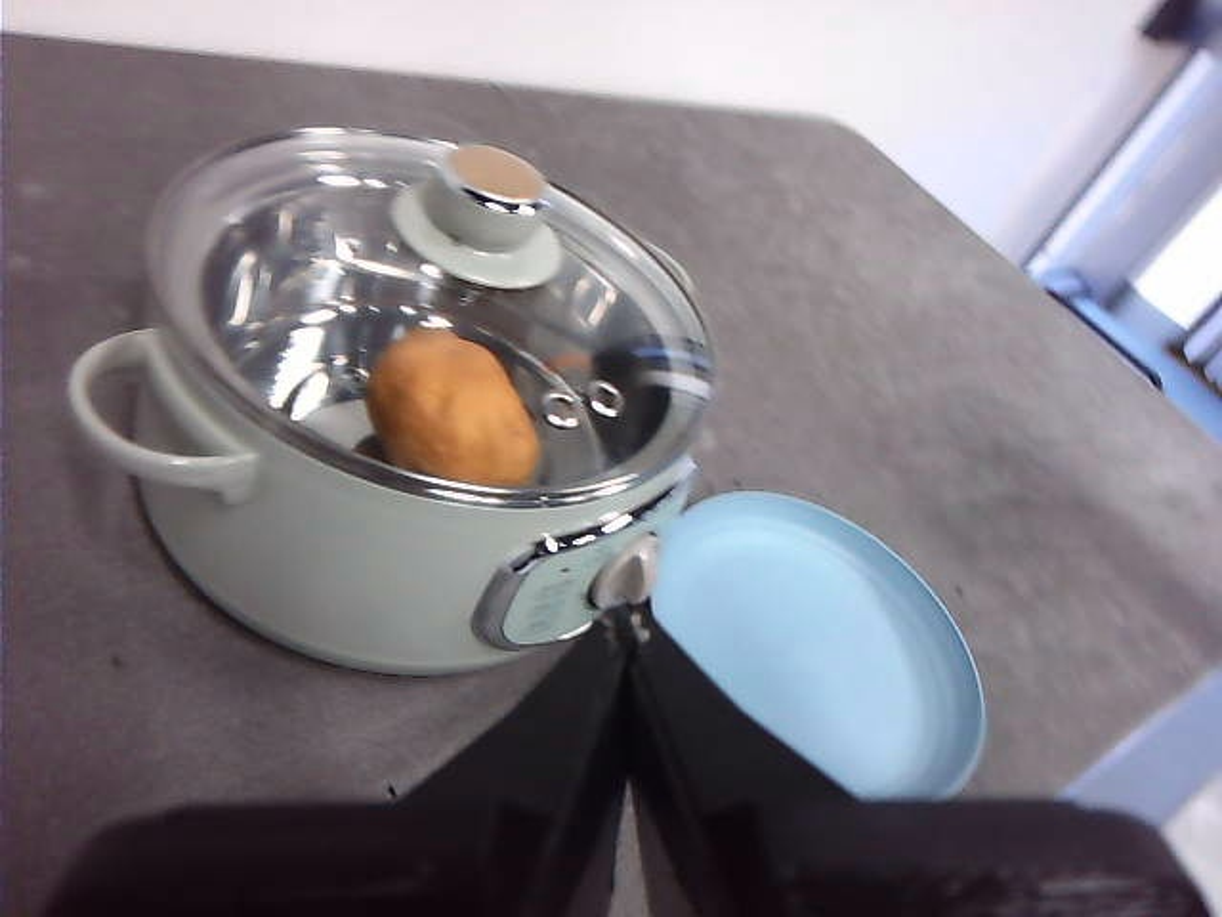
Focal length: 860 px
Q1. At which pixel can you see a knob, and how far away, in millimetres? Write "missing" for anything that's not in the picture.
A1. (493,191), 332 millimetres

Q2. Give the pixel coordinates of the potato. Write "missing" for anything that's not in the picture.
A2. (453,405)

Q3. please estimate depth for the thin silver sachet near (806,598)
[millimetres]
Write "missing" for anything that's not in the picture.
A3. missing

